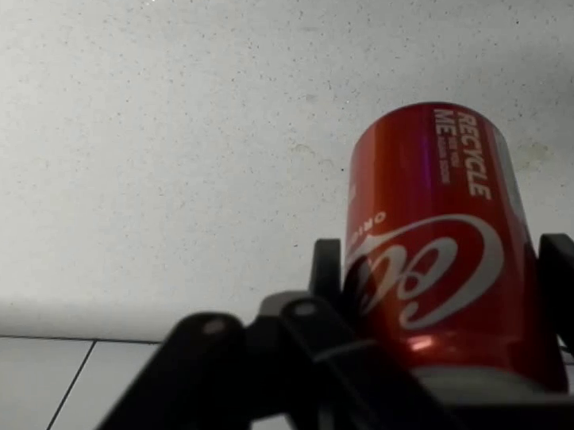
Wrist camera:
Prompt: Is it the case that the can near (428, 172) is closer to the camera than the point at (123, 98)?
Response: yes

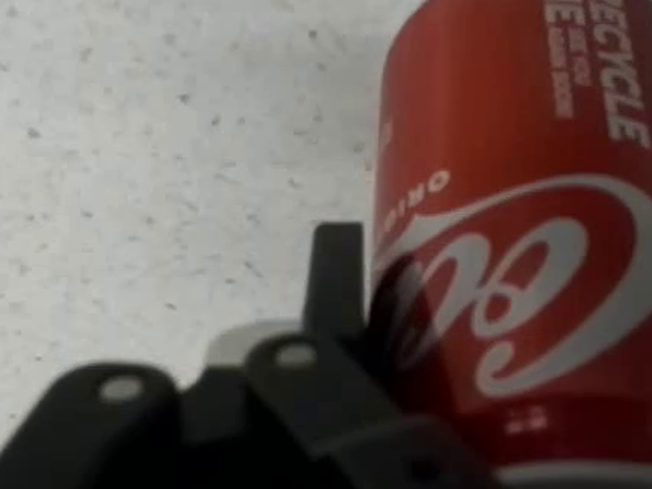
Prompt: Is it the case that the point at (332, 456) is closer to the camera than the can near (531, 80)?
Response: yes

